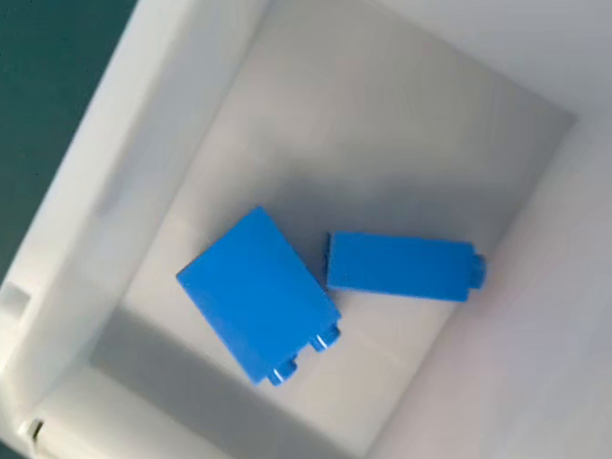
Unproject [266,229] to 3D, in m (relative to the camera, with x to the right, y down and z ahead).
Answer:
(-0.012, 0.000, 0.176)

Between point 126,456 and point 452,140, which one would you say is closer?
point 126,456

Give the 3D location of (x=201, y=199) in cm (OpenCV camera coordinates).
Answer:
(-3.6, -0.9, 20.4)

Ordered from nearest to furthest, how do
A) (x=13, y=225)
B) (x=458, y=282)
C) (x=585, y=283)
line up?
(x=585, y=283) → (x=458, y=282) → (x=13, y=225)

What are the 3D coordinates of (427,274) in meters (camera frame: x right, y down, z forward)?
(0.032, 0.012, 0.175)

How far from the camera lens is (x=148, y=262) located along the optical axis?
204 millimetres

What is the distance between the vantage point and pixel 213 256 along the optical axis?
175 millimetres

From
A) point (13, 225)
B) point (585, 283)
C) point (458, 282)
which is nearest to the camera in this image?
point (585, 283)

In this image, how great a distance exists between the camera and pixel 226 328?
0.574ft

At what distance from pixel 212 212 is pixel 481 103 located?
90mm

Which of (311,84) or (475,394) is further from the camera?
(311,84)

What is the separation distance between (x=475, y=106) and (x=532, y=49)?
0.024 m

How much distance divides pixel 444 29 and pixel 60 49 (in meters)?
0.124

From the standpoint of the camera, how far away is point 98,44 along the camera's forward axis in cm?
20.4

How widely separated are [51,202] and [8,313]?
0.086ft

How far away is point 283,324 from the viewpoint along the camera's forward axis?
0.576 feet

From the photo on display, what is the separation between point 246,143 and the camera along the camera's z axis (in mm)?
204

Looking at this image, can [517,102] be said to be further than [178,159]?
Yes

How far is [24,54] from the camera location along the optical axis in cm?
20.4

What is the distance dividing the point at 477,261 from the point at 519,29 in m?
0.057

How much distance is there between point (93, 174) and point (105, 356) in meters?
0.093

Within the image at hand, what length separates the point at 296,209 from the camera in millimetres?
205

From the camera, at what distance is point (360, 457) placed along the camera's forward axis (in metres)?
0.205
